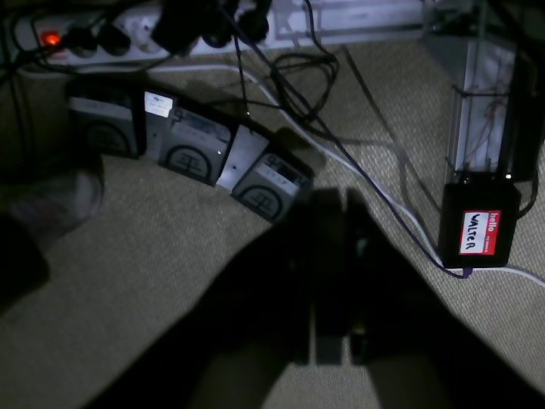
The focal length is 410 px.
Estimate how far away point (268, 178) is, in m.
0.624
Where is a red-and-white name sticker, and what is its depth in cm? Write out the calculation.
Position in the image: (480, 233)
Edge pixels: (462, 230), (498, 235)
Span in the image = sqrt((498 - 462)^2 + (235 - 230)^2) = 36 px
Physical span ≈ 5.2 cm
Distance from the camera = focal length * physical span / span in the image = 410 * 5.2 / 36 = 59.2 cm
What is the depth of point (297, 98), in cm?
60.2
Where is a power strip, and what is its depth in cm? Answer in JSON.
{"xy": [133, 35], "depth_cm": 49.5}
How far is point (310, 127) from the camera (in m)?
0.623
